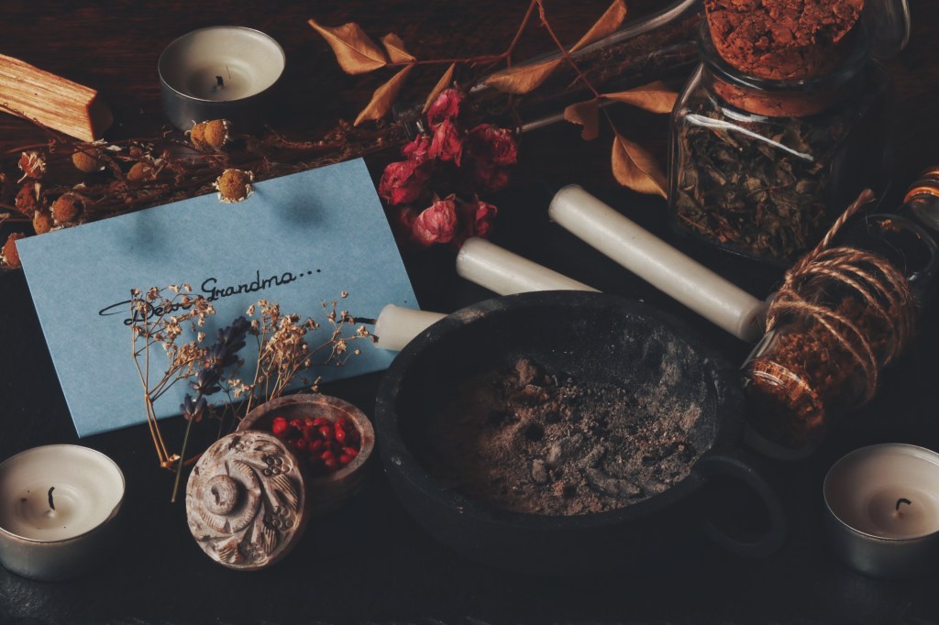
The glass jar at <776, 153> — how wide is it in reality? 0.073 m.
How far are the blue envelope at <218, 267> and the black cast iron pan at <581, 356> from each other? 0.118 m.
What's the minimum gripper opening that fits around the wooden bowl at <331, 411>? 0.033 m.
